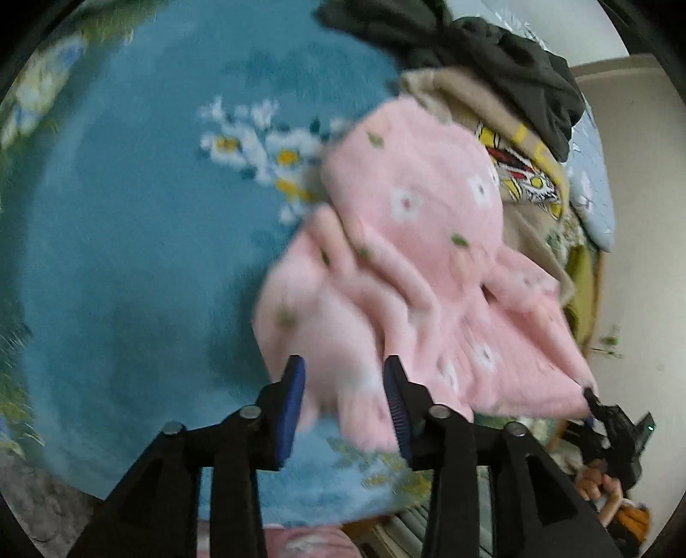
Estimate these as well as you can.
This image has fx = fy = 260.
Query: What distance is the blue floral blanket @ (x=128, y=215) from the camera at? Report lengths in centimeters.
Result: 17.7 centimeters, roughly.
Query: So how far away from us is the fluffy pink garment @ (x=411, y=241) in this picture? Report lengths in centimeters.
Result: The fluffy pink garment @ (x=411, y=241) sits about 22.2 centimeters away.
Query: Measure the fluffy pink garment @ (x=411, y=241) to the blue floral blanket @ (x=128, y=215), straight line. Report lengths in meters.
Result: approx 0.265 meters
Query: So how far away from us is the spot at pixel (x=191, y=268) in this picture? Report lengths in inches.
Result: 7.9 inches from the camera.
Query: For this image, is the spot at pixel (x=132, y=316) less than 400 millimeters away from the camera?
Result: yes
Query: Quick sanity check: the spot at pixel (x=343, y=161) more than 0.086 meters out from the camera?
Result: yes
